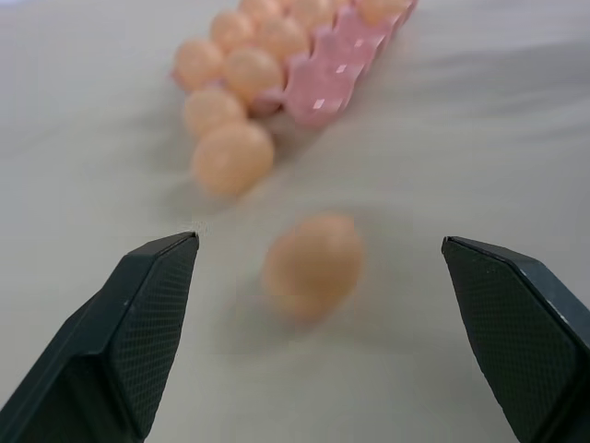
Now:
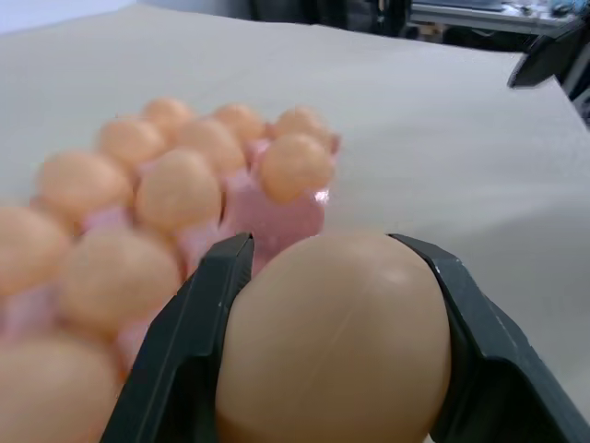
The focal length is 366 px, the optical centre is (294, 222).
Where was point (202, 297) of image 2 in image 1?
on the gripper
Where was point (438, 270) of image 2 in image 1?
on the gripper
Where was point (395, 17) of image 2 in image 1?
out of view
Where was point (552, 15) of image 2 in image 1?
out of view
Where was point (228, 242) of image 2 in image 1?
on the gripper
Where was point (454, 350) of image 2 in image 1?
on the gripper
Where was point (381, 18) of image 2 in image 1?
out of view
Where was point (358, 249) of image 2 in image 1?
moved
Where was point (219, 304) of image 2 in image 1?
on the gripper
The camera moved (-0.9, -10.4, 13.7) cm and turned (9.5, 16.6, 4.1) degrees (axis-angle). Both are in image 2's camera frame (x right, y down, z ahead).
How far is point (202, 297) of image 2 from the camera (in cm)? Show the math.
Match in image 1: it moves with the camera, so can't triangulate
Depth by eye: about 6.7 cm
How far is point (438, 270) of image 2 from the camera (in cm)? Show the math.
Match in image 1: it moves with the camera, so can't triangulate
Depth by eye: about 7.3 cm
